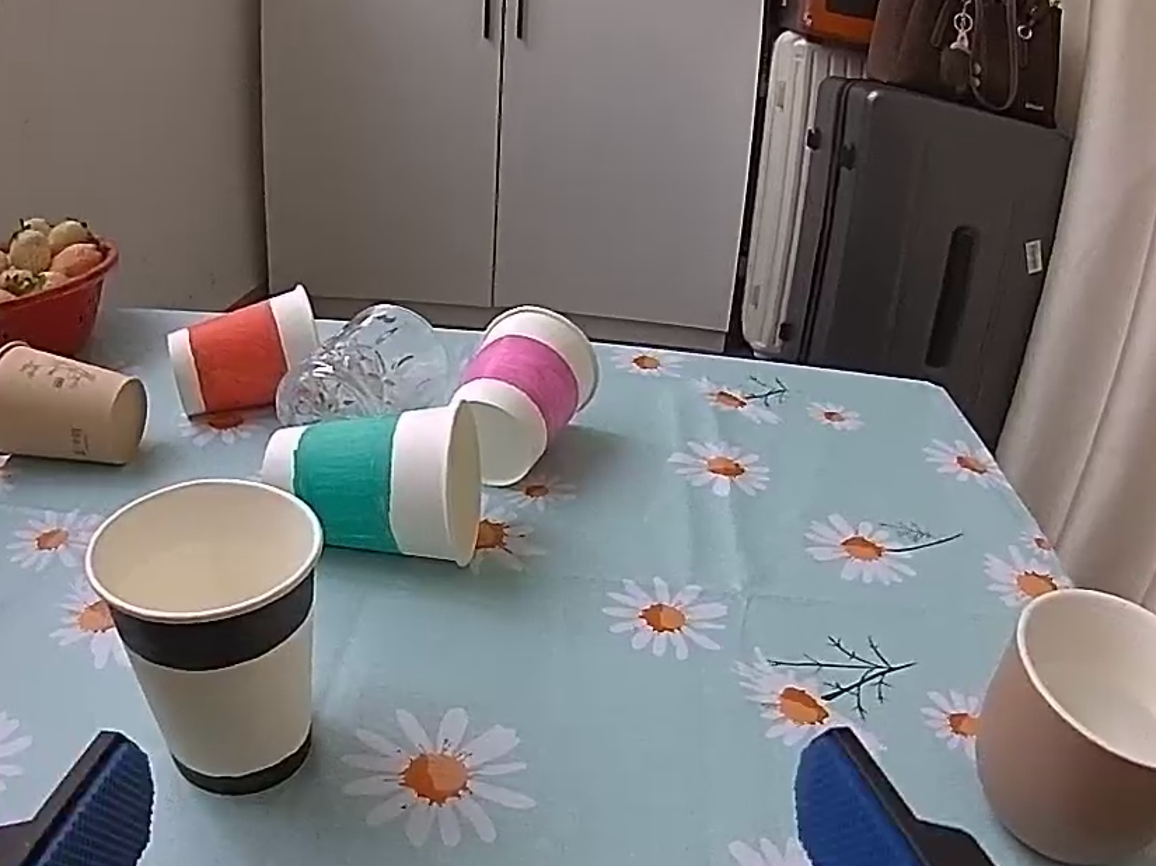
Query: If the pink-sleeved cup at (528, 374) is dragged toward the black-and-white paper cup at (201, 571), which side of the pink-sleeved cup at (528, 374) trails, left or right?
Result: Right.
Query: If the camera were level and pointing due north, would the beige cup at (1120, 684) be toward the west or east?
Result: East.
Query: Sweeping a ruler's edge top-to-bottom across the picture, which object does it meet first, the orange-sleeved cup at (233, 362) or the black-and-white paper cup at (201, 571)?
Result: The orange-sleeved cup.
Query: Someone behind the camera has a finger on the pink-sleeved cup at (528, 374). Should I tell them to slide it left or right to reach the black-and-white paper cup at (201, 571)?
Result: Left.
